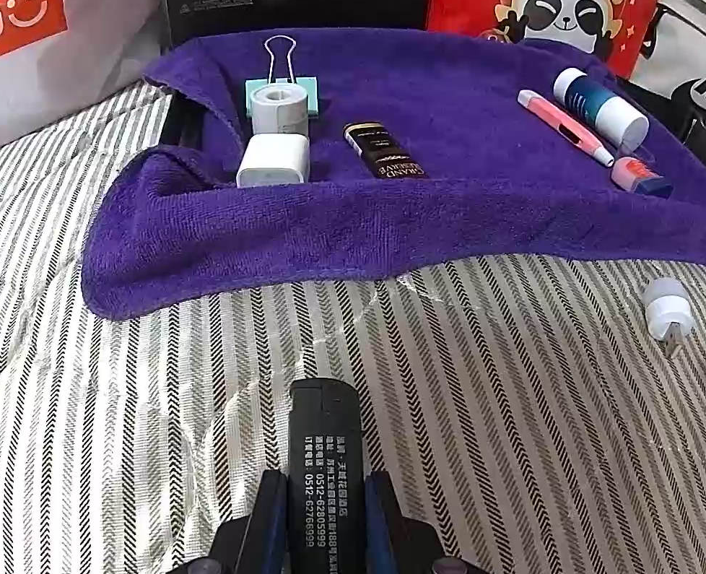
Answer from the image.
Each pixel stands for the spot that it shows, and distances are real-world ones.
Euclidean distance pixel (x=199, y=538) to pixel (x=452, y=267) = 5.4 inches
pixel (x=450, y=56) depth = 12.0 inches
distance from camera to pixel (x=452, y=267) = 7.1 inches
